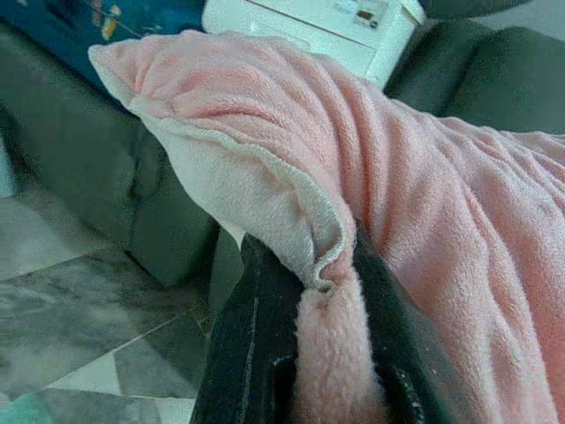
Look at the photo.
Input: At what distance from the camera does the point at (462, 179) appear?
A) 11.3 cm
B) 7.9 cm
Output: A
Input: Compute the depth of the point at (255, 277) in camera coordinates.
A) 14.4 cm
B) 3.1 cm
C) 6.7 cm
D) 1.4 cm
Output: C
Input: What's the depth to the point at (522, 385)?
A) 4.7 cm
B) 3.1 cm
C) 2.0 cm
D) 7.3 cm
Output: D
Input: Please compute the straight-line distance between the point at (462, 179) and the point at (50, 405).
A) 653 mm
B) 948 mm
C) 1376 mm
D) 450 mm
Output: B
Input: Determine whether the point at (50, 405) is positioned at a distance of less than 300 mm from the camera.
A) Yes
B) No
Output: B
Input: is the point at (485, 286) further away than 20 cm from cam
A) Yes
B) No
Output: B
